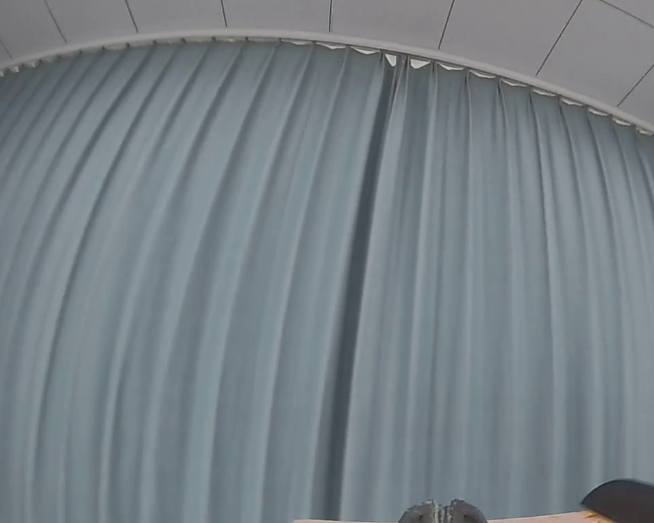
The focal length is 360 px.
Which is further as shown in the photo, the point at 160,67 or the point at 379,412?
the point at 160,67

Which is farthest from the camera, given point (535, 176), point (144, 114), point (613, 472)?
point (144, 114)

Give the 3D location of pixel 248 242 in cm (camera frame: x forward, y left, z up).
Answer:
(138.0, 29.6, 7.3)

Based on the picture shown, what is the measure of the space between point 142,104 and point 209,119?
1.309ft

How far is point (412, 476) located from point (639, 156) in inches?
87.64

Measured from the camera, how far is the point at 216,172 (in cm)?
150.5

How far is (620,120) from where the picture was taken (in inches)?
67.70

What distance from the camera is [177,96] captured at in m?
1.69

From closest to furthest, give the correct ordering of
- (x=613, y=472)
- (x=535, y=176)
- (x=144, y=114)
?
(x=613, y=472) < (x=535, y=176) < (x=144, y=114)

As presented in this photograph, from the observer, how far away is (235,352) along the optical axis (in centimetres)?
124.1

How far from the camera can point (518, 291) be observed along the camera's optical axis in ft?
4.12

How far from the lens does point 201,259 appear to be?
1.37 meters

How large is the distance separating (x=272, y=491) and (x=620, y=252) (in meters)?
1.82

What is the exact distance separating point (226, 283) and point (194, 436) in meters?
0.55

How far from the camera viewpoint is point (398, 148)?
1.52 metres

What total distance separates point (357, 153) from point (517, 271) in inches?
32.82

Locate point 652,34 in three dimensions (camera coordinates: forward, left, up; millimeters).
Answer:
(1237, -1585, 1344)

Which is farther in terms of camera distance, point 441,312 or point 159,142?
point 159,142

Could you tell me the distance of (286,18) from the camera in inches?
69.50

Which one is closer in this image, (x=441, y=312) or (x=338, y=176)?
(x=441, y=312)

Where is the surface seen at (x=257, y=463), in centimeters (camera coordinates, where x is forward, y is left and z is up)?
(108.0, 26.0, -64.8)

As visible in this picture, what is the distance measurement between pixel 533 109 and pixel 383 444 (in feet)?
6.09

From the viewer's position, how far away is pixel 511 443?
104.5cm
